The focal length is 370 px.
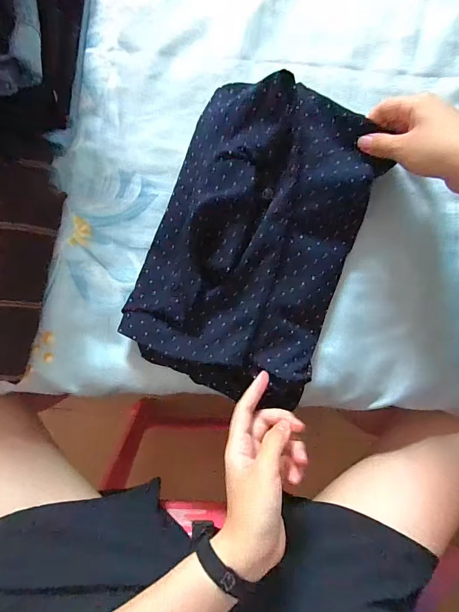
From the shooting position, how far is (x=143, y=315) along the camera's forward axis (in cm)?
37.8

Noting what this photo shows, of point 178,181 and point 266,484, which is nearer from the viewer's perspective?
point 266,484

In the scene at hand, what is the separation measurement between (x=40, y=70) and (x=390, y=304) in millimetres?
419

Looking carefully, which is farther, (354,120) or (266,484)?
(354,120)

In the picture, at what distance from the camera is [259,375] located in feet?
1.16

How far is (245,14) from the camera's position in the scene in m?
0.40

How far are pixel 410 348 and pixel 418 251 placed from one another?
10.2cm

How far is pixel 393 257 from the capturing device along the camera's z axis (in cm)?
38.8

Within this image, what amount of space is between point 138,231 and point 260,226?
0.14m

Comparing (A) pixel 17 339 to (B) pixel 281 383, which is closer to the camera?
(B) pixel 281 383

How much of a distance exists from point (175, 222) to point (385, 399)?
296 mm

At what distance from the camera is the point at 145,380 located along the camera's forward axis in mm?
401

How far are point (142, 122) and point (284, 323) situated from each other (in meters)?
0.27

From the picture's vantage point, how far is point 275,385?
367 millimetres

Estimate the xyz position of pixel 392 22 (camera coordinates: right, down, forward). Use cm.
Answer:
(17.7, -30.7, 40.2)

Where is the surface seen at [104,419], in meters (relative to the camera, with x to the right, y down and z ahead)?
(-0.251, 0.228, 0.746)

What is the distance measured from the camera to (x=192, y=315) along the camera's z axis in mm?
371

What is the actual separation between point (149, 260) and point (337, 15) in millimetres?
340

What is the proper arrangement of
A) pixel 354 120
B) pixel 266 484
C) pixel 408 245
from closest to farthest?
pixel 266 484
pixel 354 120
pixel 408 245

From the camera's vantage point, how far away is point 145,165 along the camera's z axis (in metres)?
0.40

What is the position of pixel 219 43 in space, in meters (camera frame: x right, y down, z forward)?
(-0.011, -0.286, 0.403)

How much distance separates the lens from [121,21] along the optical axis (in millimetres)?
406

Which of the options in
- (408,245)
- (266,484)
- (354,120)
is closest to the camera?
(266,484)
